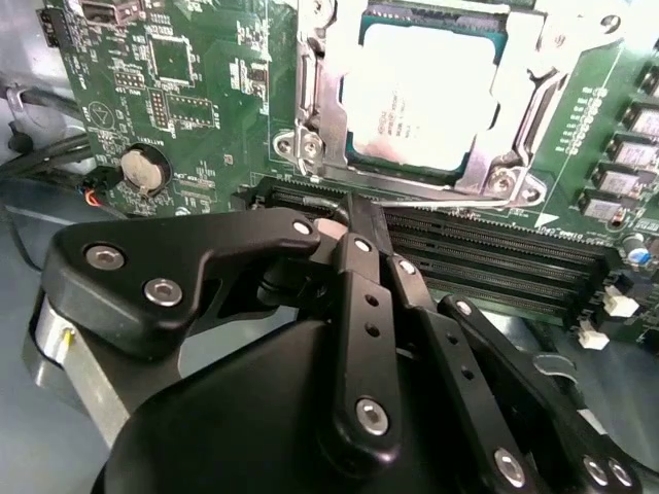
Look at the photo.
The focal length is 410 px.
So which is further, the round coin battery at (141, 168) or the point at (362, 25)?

round coin battery at (141, 168)

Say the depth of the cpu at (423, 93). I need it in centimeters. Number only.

12.8

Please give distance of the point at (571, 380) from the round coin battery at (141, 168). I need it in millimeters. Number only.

202

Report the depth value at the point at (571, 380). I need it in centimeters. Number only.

16.3

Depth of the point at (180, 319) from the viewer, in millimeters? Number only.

72

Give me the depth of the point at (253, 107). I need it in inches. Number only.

6.1

